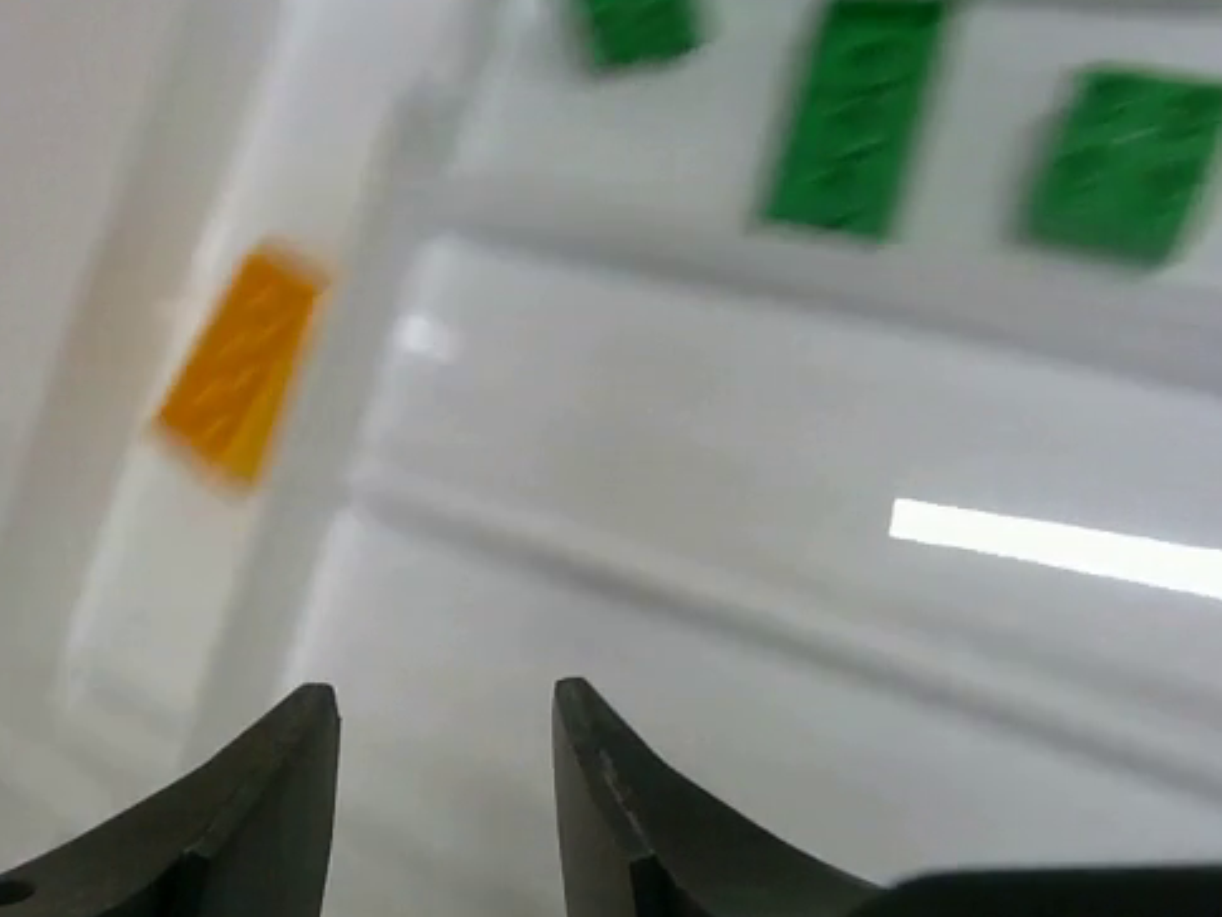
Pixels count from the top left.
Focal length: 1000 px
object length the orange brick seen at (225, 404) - 6cm
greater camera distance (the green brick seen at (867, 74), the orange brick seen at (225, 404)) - The orange brick
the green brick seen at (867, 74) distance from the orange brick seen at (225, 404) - 18cm
